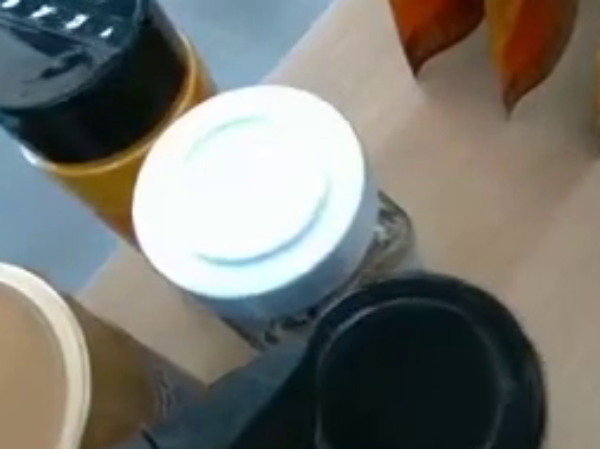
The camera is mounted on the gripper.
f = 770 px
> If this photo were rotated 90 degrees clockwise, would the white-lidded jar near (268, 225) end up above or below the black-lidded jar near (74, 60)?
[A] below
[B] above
A
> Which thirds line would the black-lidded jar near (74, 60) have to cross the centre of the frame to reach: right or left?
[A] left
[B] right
B
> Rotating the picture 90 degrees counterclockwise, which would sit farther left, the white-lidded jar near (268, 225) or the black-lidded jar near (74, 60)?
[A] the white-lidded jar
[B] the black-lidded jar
B
